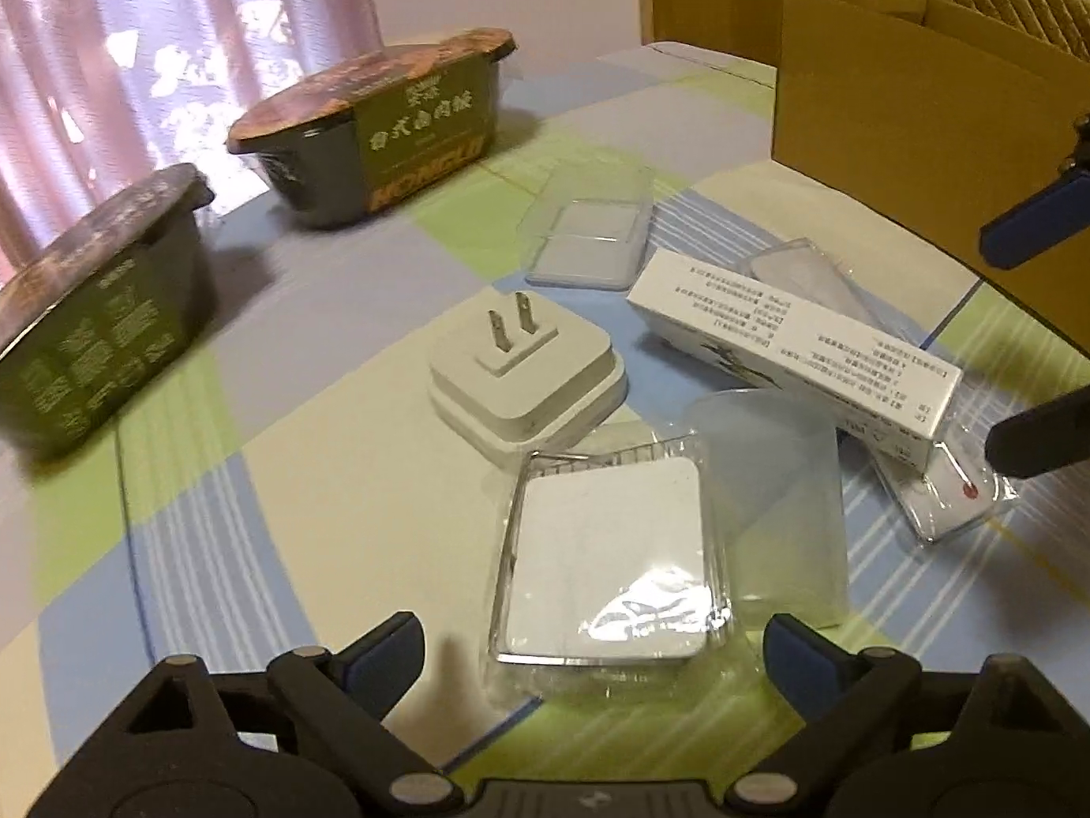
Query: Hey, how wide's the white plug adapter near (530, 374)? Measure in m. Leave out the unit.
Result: 0.065
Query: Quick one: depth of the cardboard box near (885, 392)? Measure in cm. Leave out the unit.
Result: 16.4
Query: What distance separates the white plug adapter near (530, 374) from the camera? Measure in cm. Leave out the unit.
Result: 20.5
